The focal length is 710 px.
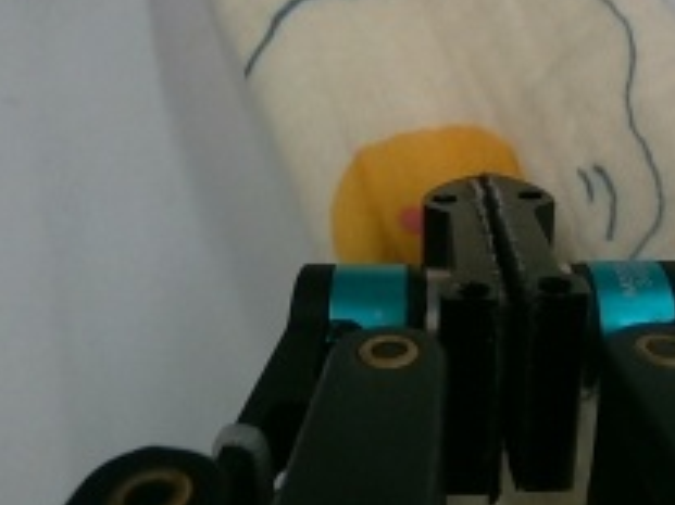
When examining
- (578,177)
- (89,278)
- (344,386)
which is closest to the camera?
(344,386)

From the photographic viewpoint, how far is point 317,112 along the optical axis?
0.11 metres

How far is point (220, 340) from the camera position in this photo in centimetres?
12.6

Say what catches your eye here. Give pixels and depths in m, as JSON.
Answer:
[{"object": "cloth", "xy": [480, 17], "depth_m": 0.107}]

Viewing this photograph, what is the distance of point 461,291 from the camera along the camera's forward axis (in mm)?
77

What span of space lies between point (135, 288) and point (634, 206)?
8.8cm

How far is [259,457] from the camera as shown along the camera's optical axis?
0.07 m

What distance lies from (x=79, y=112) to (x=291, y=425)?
0.337ft

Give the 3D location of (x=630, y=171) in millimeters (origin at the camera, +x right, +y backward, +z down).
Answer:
(40, -92, -11)

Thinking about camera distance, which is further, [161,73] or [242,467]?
[161,73]

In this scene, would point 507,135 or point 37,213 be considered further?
point 37,213

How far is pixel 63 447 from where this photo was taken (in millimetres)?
127

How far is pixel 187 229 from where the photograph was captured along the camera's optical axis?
0.14m

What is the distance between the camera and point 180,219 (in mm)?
136

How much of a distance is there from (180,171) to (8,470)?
0.196ft

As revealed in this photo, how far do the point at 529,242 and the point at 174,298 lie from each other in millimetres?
72

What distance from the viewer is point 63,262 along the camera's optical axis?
13.9cm

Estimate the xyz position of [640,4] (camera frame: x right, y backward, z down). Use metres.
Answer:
(0.044, -0.098, -0.036)
